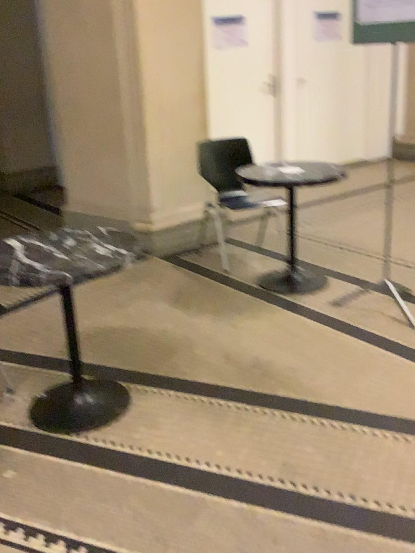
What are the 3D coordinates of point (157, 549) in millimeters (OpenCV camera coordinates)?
(-155, 835, 2065)

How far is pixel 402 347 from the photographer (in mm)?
3301

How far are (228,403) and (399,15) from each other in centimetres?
205

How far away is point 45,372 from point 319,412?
1290 mm

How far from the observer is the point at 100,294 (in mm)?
4057

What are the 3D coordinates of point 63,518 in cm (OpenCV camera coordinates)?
(-48, 80, 223)

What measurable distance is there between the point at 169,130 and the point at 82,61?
781mm

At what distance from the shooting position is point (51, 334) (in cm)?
348

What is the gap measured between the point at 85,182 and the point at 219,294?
152 centimetres

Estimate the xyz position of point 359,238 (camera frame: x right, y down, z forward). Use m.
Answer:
(1.13, -0.28, 4.96)

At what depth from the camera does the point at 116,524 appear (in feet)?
7.17

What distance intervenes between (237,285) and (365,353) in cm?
113

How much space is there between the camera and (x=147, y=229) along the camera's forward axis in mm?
4896

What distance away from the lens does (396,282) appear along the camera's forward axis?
13.6ft

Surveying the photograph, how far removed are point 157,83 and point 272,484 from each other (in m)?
3.15

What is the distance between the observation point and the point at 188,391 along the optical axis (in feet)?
9.69

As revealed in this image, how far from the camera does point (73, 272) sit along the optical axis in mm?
2578

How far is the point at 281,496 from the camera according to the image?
2.26 m
